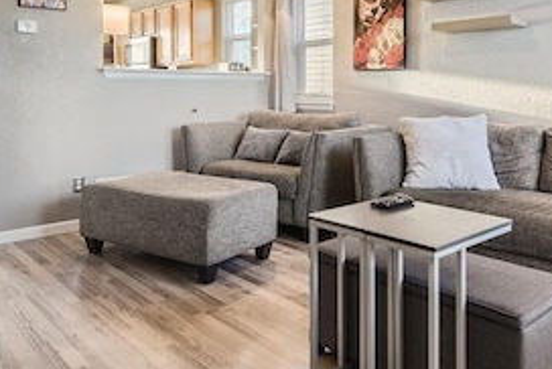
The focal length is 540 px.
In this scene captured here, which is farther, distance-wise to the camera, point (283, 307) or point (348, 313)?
point (283, 307)

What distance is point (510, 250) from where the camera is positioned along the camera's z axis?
2.53m

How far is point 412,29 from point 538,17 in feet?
3.42

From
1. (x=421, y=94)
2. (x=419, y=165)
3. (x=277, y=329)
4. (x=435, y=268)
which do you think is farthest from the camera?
(x=421, y=94)

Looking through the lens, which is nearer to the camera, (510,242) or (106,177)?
(510,242)

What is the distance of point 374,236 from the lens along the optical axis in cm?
165

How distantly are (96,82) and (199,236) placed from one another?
187 centimetres

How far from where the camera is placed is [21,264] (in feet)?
11.2

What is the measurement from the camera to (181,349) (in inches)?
91.4

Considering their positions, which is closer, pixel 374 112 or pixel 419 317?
pixel 419 317

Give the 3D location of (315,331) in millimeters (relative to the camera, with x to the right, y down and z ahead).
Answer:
(146, 478, 1931)

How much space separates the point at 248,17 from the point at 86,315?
3935mm

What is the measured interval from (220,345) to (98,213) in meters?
1.44

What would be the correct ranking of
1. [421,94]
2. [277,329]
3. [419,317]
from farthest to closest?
[421,94]
[277,329]
[419,317]

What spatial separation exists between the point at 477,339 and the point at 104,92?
11.2ft

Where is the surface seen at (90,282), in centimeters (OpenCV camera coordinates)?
(-96, 48, 308)

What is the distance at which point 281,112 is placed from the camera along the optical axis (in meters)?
4.64

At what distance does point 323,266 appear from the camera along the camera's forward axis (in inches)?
83.4

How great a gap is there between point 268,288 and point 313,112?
91.1 inches

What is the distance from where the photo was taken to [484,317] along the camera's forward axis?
1602mm

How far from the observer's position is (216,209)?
116 inches

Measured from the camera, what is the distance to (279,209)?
3.80 meters

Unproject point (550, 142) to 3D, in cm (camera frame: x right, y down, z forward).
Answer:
(154, -24, 288)
